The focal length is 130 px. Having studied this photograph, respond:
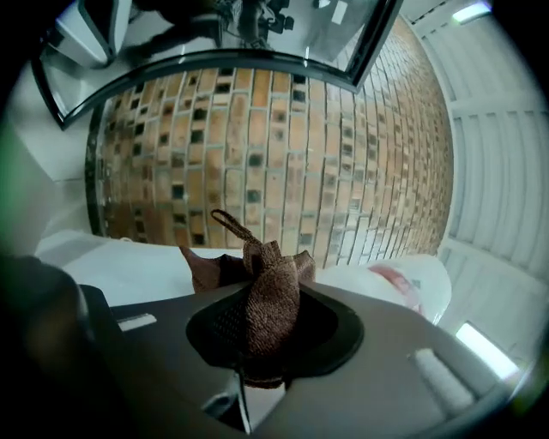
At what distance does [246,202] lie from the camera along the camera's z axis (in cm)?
37.6

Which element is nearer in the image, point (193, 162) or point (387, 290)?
point (387, 290)

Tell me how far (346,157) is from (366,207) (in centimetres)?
20.8

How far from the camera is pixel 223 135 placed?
0.321m

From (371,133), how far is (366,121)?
0.163ft

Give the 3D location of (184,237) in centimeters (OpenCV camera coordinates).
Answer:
(-30.4, 7.2, 37.1)

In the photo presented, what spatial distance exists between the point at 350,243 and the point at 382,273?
27.5 cm

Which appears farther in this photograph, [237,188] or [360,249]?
[360,249]

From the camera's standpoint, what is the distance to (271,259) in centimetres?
9.7

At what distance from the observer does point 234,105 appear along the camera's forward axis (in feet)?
0.995

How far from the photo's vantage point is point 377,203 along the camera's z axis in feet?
1.461

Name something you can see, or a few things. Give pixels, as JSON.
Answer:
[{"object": "cloth", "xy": [270, 297]}]

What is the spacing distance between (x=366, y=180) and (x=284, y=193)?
0.317 metres

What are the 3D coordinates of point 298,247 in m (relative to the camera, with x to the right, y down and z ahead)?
(0.074, 0.111, 0.437)

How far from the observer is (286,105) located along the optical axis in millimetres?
323

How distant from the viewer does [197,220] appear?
0.367 m

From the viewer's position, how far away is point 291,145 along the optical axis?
354 mm

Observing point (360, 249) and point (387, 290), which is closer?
point (387, 290)
